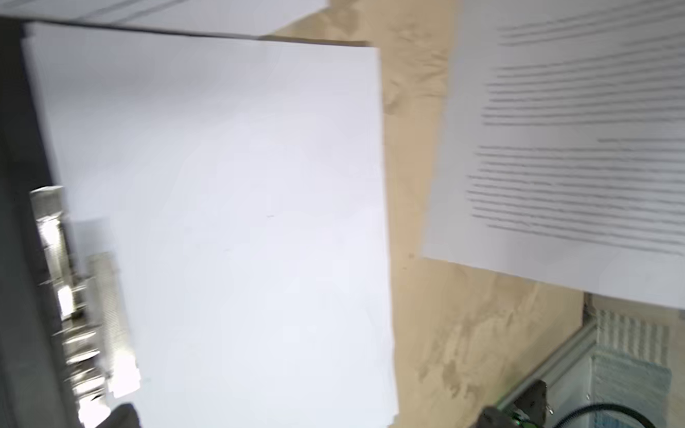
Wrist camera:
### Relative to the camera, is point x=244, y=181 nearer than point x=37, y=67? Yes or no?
No.

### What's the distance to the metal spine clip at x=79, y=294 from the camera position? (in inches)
6.4 in.

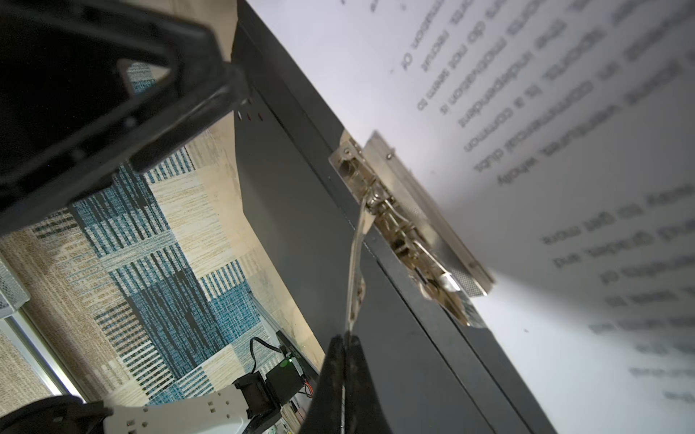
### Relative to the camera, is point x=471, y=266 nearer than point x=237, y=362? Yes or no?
Yes.

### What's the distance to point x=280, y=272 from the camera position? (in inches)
13.2 in.

